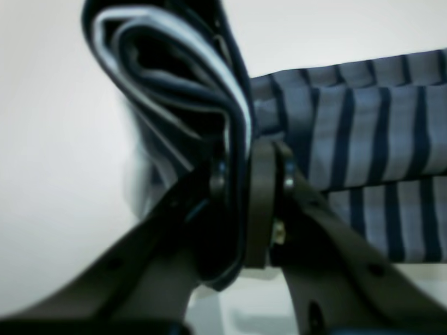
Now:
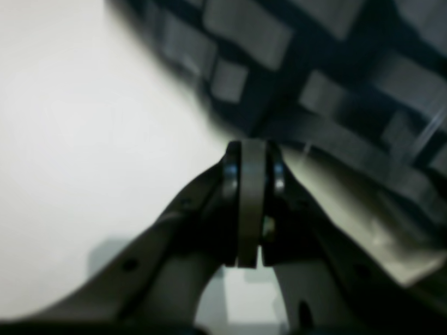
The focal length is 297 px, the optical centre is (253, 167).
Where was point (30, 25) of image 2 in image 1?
[294, 57]
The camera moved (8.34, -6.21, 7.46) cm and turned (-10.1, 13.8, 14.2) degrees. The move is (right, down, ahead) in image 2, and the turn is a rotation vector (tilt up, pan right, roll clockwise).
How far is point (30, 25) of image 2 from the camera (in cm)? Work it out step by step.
Same point in image 1: (294, 57)
Lens distortion: small
Without the rotation = (294, 57) rotated by (10.1, -13.8, -14.2) degrees = (185, -7)
Disparity in x = 185 - 30 = 155 px
Pixels from centre = 185 - 253 = -68 px
Depth = (focal length * move right - pixels from centre * move ahead) / disparity = (297 * 8.34 - (-68) * 7.46) / 155 = (2476.98 - (-507.28)) / 155 = 2984.26 / 155 = 19.3 cm
